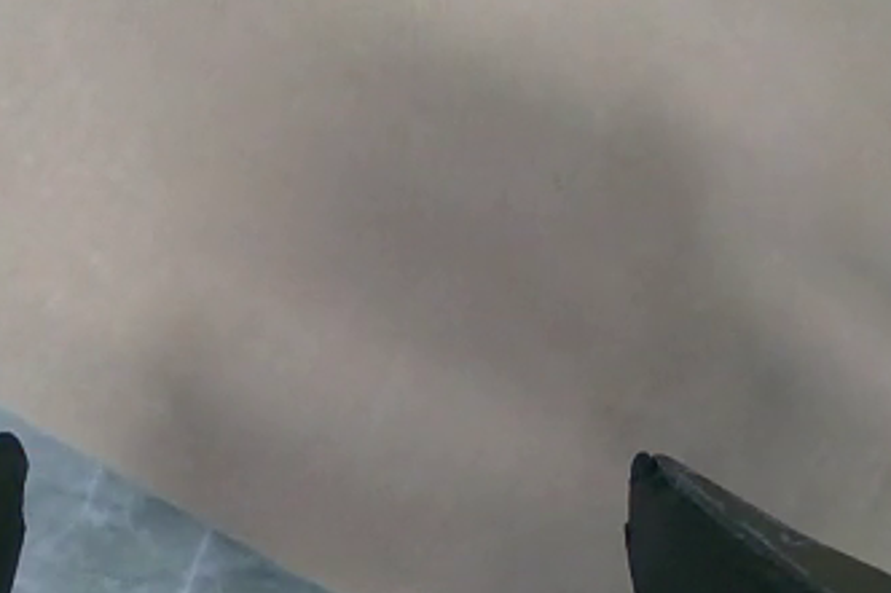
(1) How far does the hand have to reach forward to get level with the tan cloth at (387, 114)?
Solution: That'd be 5.9 cm.
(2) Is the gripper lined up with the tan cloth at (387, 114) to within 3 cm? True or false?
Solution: True
